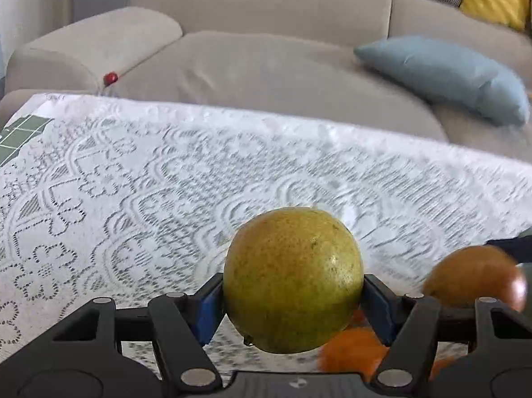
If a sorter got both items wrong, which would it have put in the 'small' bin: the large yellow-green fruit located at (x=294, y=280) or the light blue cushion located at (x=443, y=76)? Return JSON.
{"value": "the light blue cushion"}

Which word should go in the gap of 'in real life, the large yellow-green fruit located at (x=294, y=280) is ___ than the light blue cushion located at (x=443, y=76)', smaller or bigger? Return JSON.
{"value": "smaller"}

